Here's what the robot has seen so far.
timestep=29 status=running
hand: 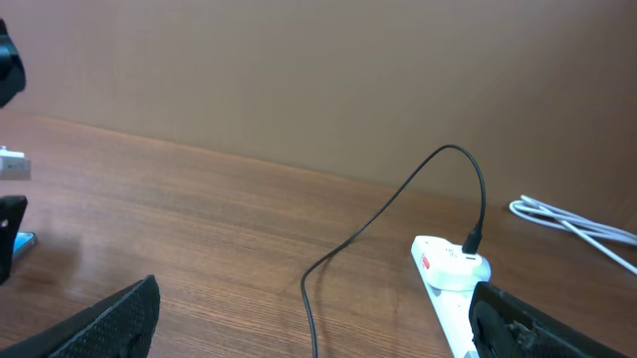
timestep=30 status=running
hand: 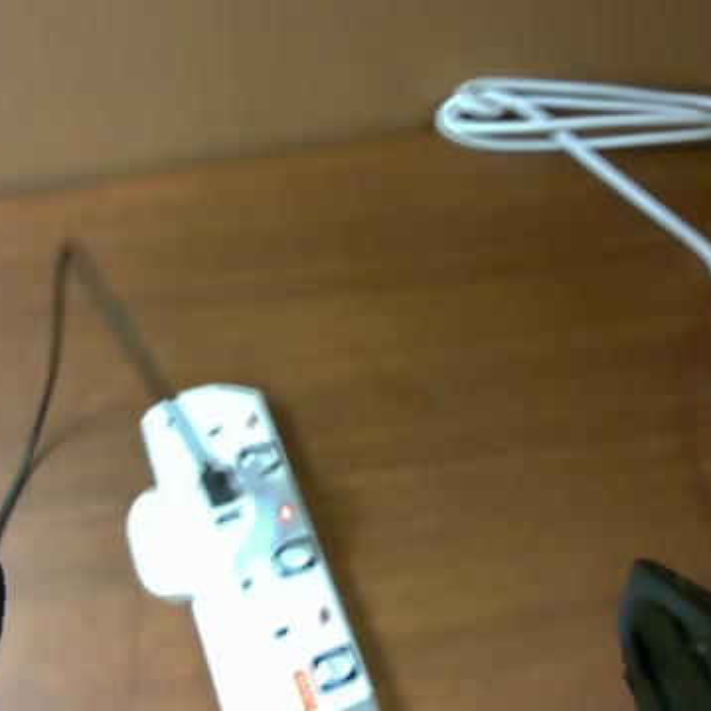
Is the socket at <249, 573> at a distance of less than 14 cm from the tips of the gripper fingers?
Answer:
No.
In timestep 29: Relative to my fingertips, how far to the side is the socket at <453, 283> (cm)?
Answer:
right 14.2
